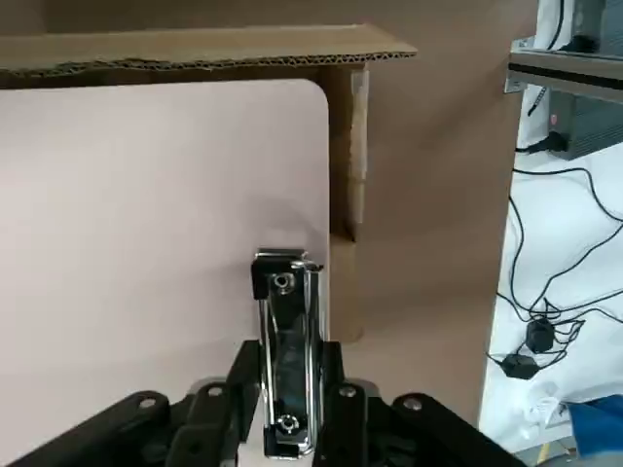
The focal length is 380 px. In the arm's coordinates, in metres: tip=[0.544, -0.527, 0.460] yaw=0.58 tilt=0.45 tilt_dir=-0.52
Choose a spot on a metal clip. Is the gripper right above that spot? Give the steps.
Metal clip: at (284, 284)
Where the gripper would land: (293, 361)
Gap right in the image ≈ 0.000 m
Gap up in the image ≈ 0.030 m
Image right, in the arm's axes = (cos(yaw), sin(yaw)) = (cos(0.58), sin(0.58)) = (0.836, 0.548)
Image up, in the arm's axes = (-sin(yaw), cos(yaw)) = (-0.548, 0.836)
Move = gap right × image right + gap up × image up = 0.000 × (0.836, 0.548) + 0.030 × (-0.548, 0.836) = (-0.016, 0.025) m
Target = tip + move = (0.544, -0.527) + (-0.016, 0.025) = (0.528, -0.502) m
Length of the move = √((-0.016)² + 0.025²) = 0.030 m
Lined up (within 0.02 m)? 0.030 ≥ 0.02, so no
